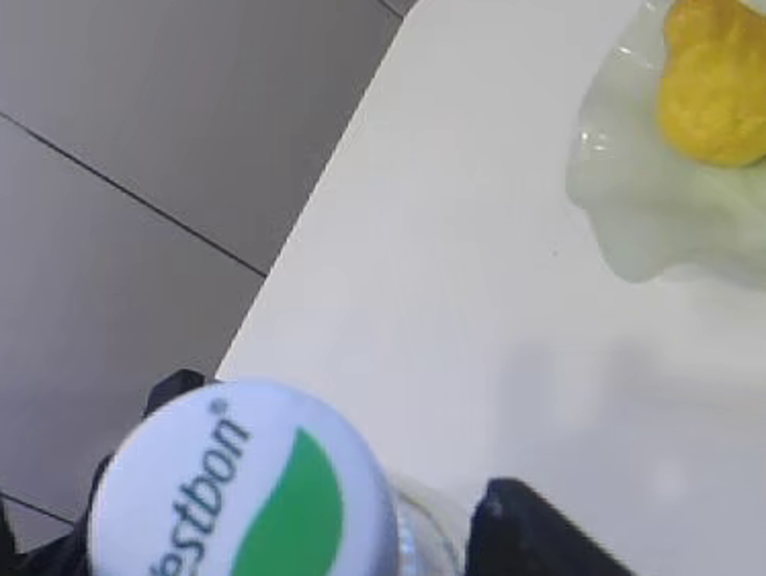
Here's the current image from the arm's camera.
**Question:** With x counting up from the image's left edge, would assigning the pear's x to the cap @ (244, 515) by mistake give an x that is too large or too small?
1) too large
2) too small
**Answer:** 1

**Question:** If a perception system reported the pear's side relative to the gripper in the camera view without error, which side would it report, left or right?
1) left
2) right
**Answer:** 2

**Question:** A crop window starts centred on the image; to bring it closer to the cap @ (244, 515), should it slide left or right?
1) right
2) left
**Answer:** 2

**Question:** With fake shallow focus locked on the nearest part of the scene, which of the cap @ (244, 515) or the pear would look crisper?
1) the pear
2) the cap
**Answer:** 2

**Question:** If the camera's far clipping plane were pulled steadily inward, which of the cap @ (244, 515) or the pear would get clipped first?
1) the cap
2) the pear
**Answer:** 2

